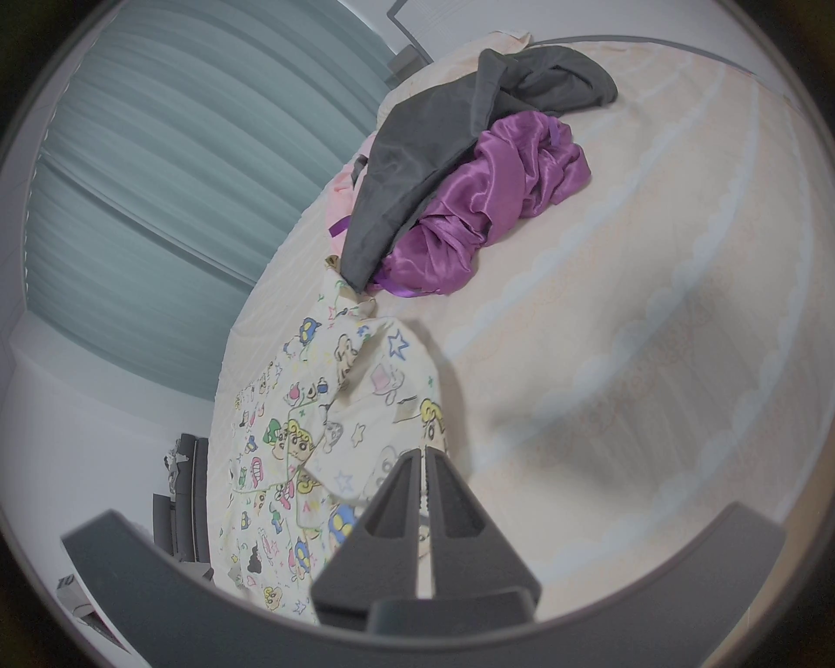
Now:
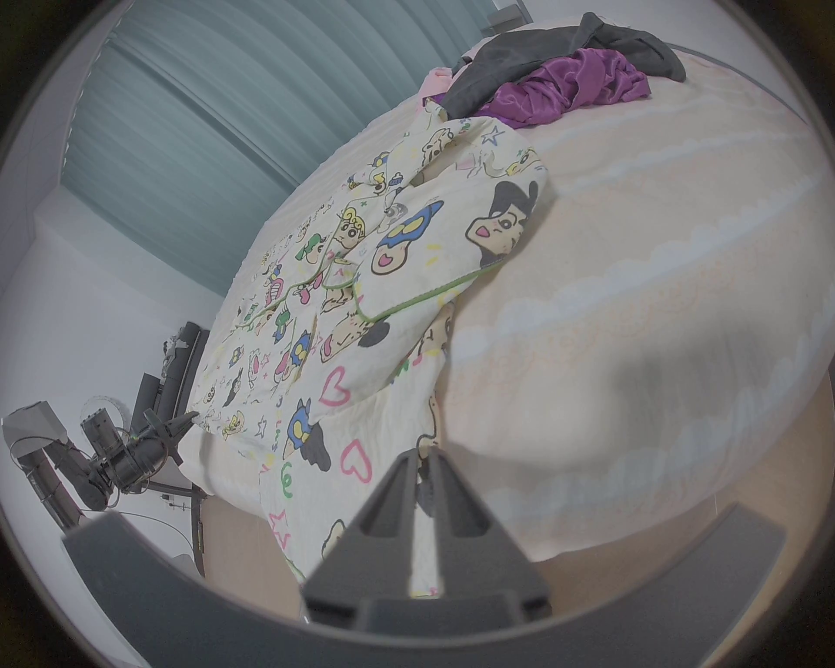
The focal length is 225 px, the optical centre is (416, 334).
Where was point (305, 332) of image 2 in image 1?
[299, 539]
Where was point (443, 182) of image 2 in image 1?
[365, 404]
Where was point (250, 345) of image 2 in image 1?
[255, 521]
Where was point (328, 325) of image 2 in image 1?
[316, 546]
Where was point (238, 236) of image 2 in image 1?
[208, 341]
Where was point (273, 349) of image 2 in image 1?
[277, 539]
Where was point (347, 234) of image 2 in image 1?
[299, 448]
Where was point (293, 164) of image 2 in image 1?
[241, 262]
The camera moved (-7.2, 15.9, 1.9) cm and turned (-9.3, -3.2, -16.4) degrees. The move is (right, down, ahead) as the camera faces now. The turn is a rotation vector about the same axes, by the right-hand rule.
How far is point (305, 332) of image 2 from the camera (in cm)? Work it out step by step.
Match in image 1: (299, 539)
Lens distortion: too large to triangulate
Depth ≈ 20.7 cm
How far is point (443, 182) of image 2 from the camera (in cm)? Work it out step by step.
Match in image 1: (365, 404)
Lens distortion: too large to triangulate
Depth ≈ 18.9 cm
